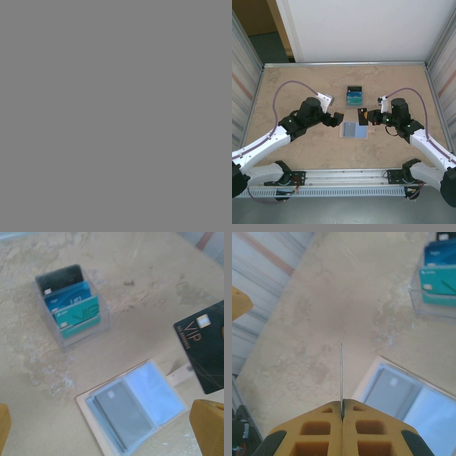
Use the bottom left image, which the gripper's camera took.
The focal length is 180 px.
If I'm the end effector, what's the offset to the grey card at pixel (119, 411) from my fingertips? A rough figure will do.

Shift 0.03 m to the right, 0.15 m down and 0.14 m forward.

How far do I shift left or right to line up with the black VIP credit card at pixel (212, 351)? A rough figure will do.

From here, 0.11 m to the right.

Estimate how much forward motion is left before the fingertips draw even with the black VIP credit card at pixel (212, 351). A rough figure will do.

Approx. 0.08 m.

